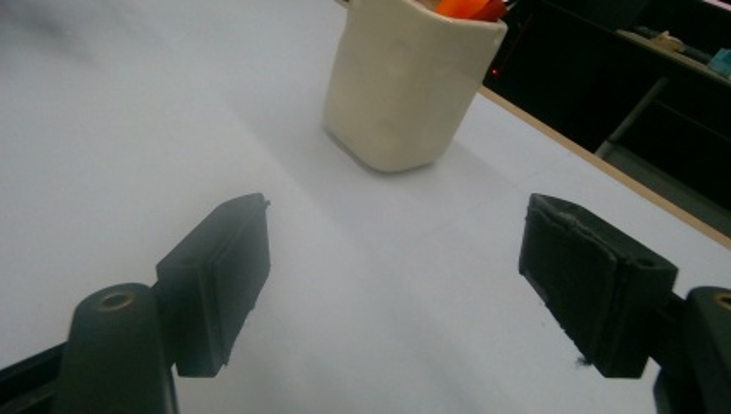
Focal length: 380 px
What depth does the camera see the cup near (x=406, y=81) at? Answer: 21.5 centimetres.
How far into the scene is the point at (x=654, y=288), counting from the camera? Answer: 6.6 centimetres.
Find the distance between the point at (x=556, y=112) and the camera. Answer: 150.7 centimetres.
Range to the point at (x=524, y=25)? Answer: 172.7 centimetres.
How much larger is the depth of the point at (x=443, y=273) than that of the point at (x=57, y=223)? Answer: 4.8 centimetres.
